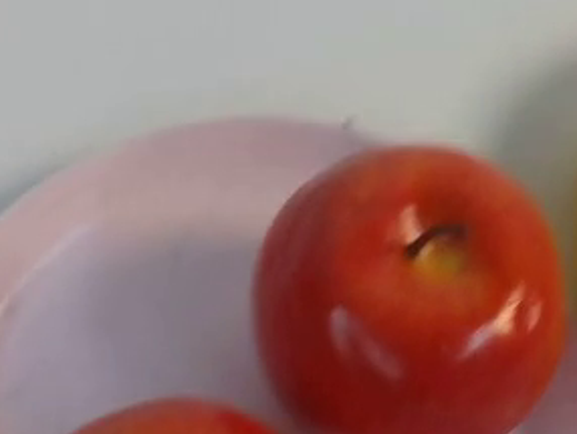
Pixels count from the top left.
the point at (563, 241) observed depth (centimetres): 37.2
line length the point at (541, 382) to the point at (563, 241) (centimetres): 9.0
the point at (450, 27) depth value (centimetres): 41.2
camera-nearest of the point at (47, 73) and the point at (390, 354): point at (390, 354)
distance camera to the point at (505, 255) (centimetres): 28.6
